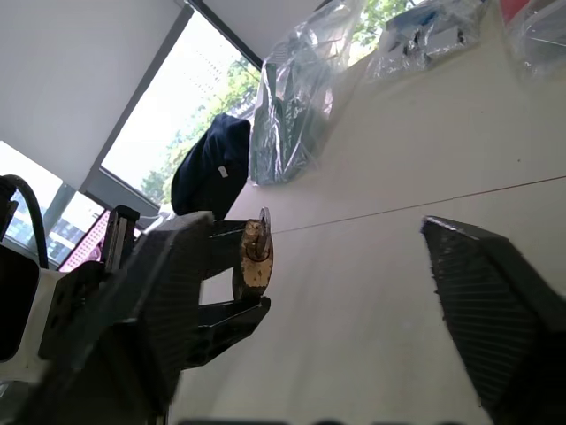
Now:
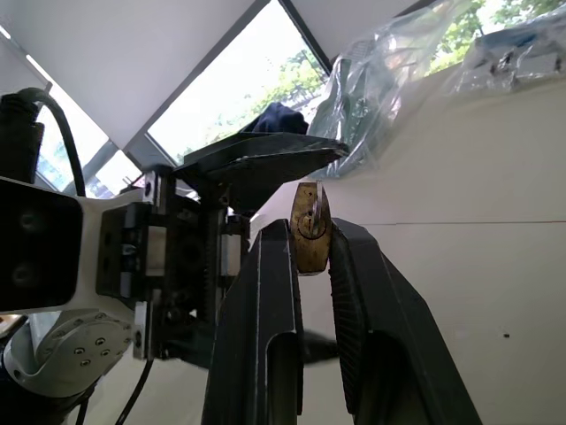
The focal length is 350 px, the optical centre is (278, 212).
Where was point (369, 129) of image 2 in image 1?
[303, 129]
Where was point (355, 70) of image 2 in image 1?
[282, 72]
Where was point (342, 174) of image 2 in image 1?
[289, 177]
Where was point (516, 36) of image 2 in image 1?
[418, 15]
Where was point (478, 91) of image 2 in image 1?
[397, 73]
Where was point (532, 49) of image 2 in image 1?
[435, 25]
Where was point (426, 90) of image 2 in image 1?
[353, 79]
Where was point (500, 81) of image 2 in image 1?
[414, 60]
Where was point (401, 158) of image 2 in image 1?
[339, 152]
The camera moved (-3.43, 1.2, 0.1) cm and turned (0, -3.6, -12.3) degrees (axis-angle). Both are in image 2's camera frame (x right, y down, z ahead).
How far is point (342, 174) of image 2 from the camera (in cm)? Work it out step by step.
Same point in image 1: (289, 177)
Lens distortion: small
Without the rotation = (289, 177) rotated by (0, 3.6, 12.3) degrees = (318, 182)
Disparity in x = 318 - 342 = -24 px
Pixels from centre = 318 - 278 = 40 px
Depth = (focal length * move right - pixels from centre * move ahead) / disparity = (350 * (-3.43) - 40 * 0.1) / (-24) = (-1200.5 - 4) / (-24) = -1204.5 / (-24) = 50.2 cm
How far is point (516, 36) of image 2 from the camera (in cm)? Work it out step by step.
Same point in image 1: (418, 15)
Lens distortion: small
Without the rotation = (418, 15) rotated by (0, 3.6, 12.3) degrees = (485, 47)
Disparity in x = 485 - 516 = -31 px
Pixels from centre = 485 - 278 = 207 px
Depth = (focal length * move right - pixels from centre * move ahead) / disparity = (350 * (-3.43) - 207 * 0.1) / (-31) = (-1200.5 - 20.7) / (-31) = -1221.2 / (-31) = 39.4 cm
